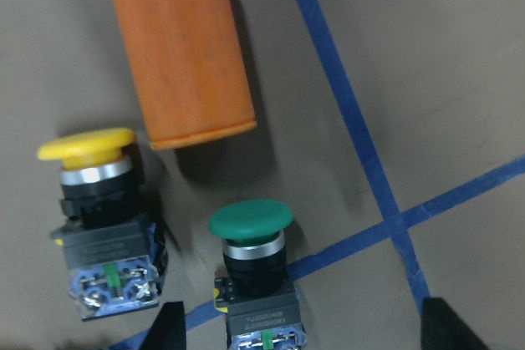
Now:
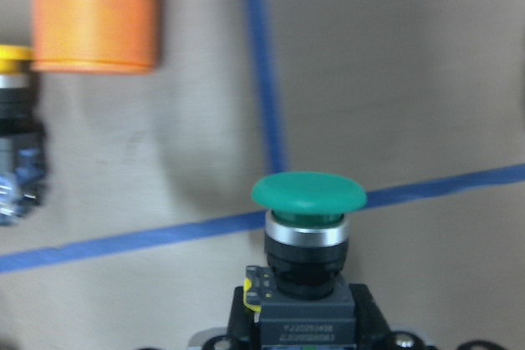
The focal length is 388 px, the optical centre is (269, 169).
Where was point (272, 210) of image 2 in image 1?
moved
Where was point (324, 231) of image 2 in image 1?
moved
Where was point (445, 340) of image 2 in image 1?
out of view
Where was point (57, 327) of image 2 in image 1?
out of view
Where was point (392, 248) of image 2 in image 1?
out of view
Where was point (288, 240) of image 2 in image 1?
moved
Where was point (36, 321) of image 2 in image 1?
out of view
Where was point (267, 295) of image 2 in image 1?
moved
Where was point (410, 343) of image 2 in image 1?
on the gripper
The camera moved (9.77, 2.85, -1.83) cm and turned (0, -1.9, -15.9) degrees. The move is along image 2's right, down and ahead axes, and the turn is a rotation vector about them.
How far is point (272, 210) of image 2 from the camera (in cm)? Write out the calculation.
In image 1: it moved, so can't triangulate
Depth by eye ≈ 13.2 cm
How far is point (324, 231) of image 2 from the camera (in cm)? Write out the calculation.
In image 1: it moved, so can't triangulate
Depth by eye ≈ 12.3 cm
